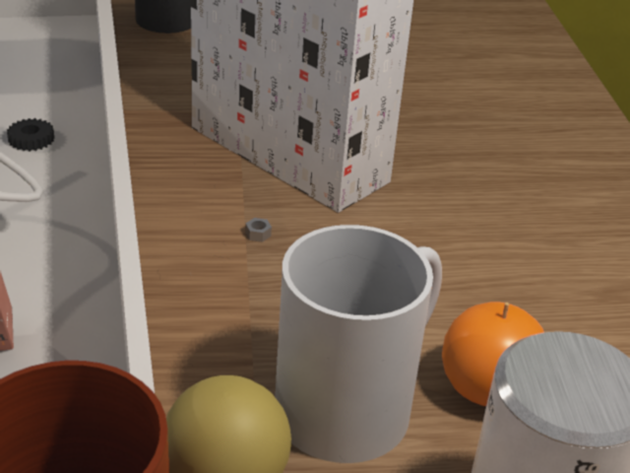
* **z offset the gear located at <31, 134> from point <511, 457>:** 32 cm
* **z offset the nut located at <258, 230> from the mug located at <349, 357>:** 20 cm
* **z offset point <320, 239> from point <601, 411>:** 11 cm
